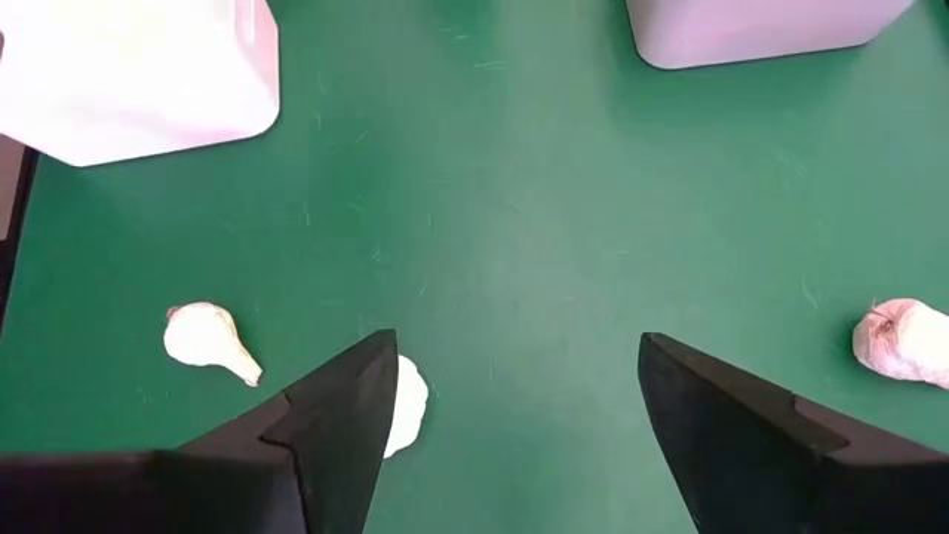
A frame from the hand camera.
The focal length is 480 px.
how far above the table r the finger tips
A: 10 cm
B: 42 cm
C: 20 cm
C: 20 cm
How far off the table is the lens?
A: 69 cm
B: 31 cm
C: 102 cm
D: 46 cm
B: 31 cm
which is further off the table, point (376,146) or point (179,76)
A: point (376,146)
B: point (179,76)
B: point (179,76)
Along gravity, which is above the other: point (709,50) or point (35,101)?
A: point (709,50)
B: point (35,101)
B: point (35,101)
